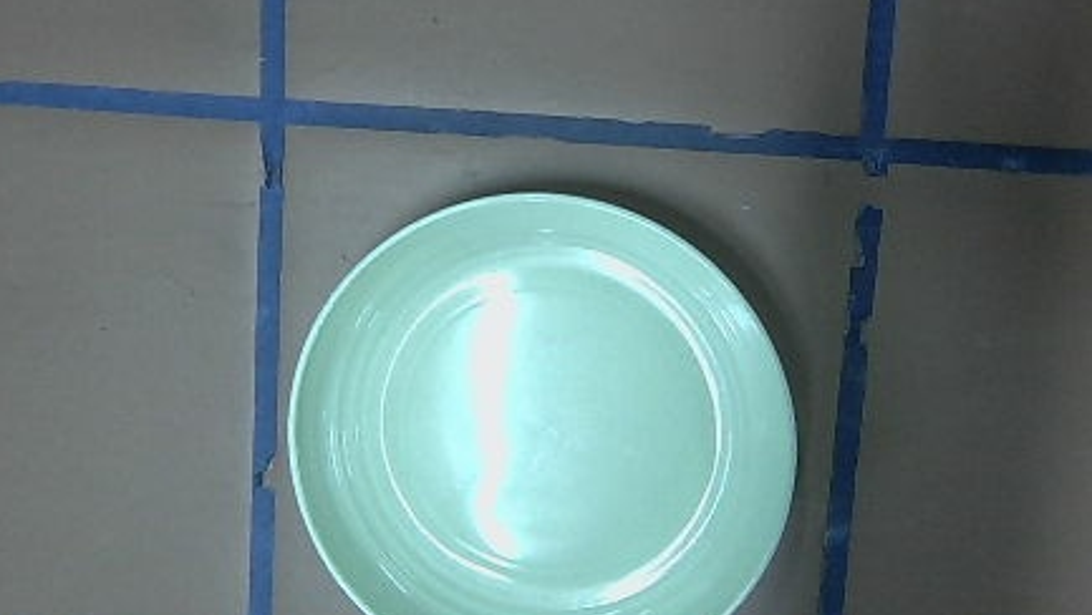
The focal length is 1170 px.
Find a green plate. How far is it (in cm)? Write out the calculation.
Position in the image: (540, 442)
Edges: (288, 441), (795, 441)
Span in pixels = 795 - 288 = 507 px
Physical span ≈ 20.5 cm
Distance from the camera = focal length · physical span / span in pixels = 1170 · 20.5 / 507 = 47.3 cm
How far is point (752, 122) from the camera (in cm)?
45.9
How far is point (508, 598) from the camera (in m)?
0.491
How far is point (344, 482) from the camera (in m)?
0.483
